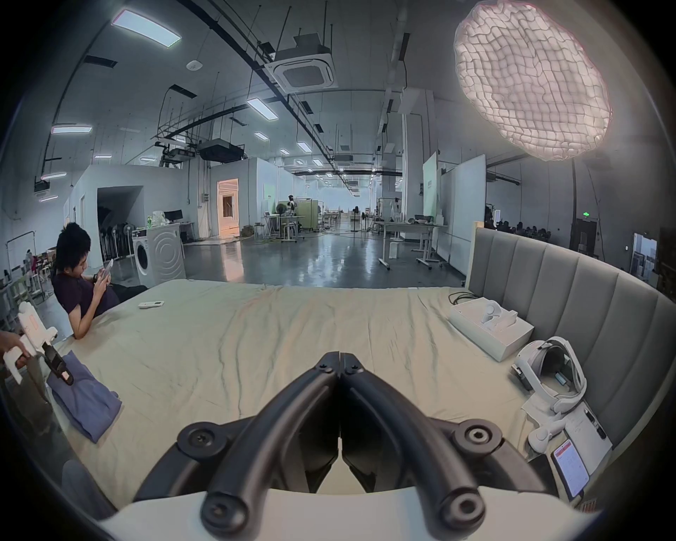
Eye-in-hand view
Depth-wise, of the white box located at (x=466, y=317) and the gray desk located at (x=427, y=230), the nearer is the white box.
